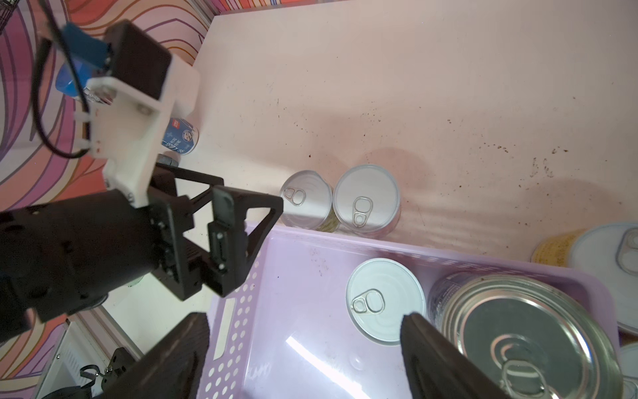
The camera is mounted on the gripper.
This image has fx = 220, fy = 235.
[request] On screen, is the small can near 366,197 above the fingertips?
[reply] yes
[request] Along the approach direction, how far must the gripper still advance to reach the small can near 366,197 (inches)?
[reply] 6.7 in
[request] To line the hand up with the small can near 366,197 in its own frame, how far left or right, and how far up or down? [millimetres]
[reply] 65 mm right / 26 mm down
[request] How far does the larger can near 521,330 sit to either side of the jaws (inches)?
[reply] 5.5 in right
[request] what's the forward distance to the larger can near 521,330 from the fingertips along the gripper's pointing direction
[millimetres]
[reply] 33 mm
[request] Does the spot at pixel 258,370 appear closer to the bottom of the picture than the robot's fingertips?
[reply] yes
